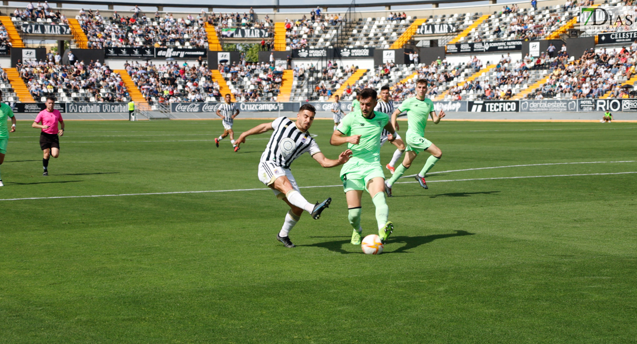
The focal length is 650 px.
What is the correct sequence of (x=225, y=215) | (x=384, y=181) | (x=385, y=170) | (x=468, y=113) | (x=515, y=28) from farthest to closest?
(x=515, y=28), (x=468, y=113), (x=385, y=170), (x=225, y=215), (x=384, y=181)

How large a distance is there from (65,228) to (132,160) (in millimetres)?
11580

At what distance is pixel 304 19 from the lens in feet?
258

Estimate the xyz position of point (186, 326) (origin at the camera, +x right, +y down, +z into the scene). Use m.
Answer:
(-1.05, 1.23, 5.18)

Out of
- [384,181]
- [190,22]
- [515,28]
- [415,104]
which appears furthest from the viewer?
[190,22]

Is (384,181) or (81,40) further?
(81,40)

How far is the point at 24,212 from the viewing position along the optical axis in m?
11.2

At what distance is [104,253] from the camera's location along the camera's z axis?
7.97m

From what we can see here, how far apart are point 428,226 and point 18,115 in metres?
52.4

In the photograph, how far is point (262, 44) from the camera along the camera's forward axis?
76075mm

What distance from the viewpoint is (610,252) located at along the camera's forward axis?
305 inches

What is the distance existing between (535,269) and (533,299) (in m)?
1.23

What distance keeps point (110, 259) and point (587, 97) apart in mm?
47210

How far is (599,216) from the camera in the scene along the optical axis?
10394mm

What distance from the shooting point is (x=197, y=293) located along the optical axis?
616 centimetres

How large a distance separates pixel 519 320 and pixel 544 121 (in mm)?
44437

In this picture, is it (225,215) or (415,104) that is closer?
(225,215)

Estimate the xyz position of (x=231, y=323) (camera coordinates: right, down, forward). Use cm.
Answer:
(-70, 122, 525)

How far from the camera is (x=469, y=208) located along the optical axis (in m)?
11.5

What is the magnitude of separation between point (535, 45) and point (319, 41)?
26.0 m

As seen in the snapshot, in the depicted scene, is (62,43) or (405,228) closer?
(405,228)

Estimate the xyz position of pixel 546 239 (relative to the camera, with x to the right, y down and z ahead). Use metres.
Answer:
(3.01, 0.90, 8.61)

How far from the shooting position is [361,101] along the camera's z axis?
8.52 m
